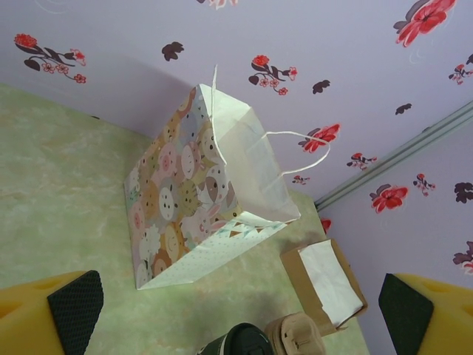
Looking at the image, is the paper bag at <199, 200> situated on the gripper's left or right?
left
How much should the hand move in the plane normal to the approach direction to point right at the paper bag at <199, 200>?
5.3 cm left / 13.4 cm down
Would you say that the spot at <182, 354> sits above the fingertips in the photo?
no
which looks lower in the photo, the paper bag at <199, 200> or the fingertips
the fingertips
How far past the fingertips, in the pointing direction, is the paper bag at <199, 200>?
about 24.1 cm
